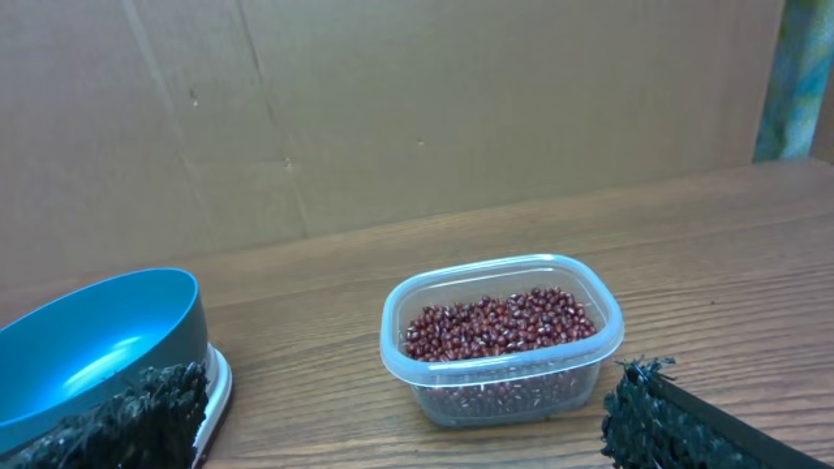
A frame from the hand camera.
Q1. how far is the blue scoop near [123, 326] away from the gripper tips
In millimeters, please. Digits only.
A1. 394

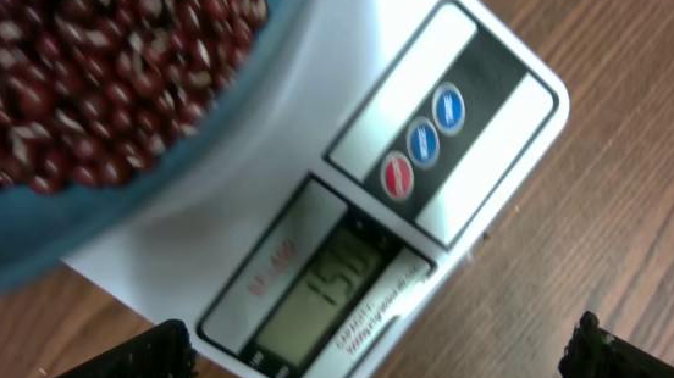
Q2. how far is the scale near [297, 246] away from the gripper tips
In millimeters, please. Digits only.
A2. 52

